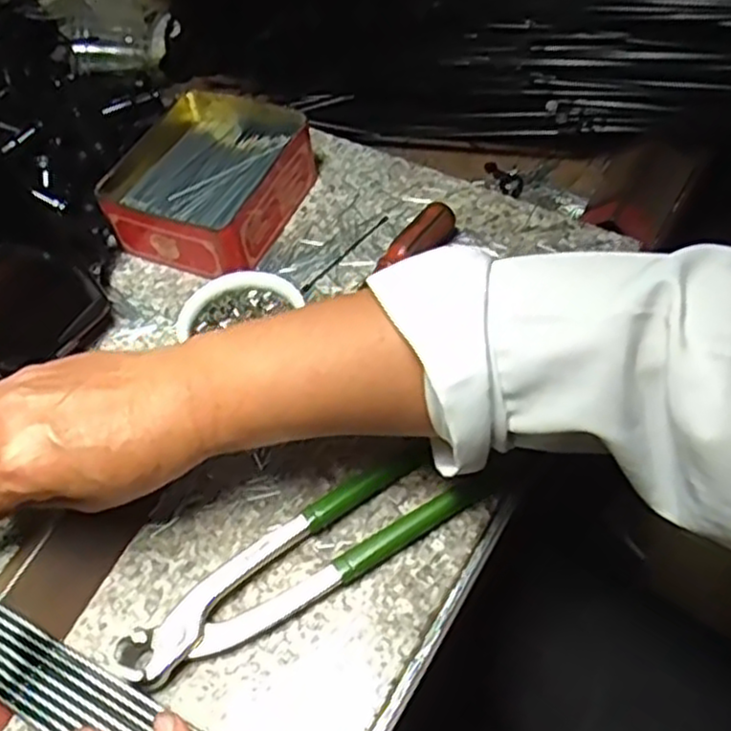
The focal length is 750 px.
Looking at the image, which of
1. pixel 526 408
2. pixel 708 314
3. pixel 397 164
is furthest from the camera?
pixel 397 164

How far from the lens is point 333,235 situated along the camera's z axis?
0.504 meters

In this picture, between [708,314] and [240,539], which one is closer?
[708,314]

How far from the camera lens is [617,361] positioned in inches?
11.24

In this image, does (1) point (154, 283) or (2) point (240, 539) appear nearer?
(2) point (240, 539)

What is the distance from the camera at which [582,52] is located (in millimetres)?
536

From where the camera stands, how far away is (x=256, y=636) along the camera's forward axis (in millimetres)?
348

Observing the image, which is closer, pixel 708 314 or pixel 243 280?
pixel 708 314

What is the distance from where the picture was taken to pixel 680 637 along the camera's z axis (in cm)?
46.3

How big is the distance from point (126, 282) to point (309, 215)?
13.0cm

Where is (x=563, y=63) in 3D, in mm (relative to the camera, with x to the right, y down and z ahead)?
(142, -216, 540)

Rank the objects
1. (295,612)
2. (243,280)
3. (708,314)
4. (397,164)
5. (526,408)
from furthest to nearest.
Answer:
(397,164)
(243,280)
(295,612)
(526,408)
(708,314)

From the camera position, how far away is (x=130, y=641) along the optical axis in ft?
1.108

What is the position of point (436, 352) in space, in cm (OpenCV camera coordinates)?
(2.7, -0.5, 28.9)

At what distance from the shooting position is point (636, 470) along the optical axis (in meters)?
0.307

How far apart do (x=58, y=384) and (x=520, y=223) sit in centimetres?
30.8

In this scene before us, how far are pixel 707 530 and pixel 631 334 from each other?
0.275 ft

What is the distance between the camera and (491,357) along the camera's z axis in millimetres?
296

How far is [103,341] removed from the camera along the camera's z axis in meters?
0.464

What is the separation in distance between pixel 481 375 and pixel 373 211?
0.824 ft

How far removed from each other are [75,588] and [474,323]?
23.4cm

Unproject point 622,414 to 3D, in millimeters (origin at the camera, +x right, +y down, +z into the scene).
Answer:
(100, 19, 292)

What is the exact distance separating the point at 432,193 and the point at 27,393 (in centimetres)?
30.6
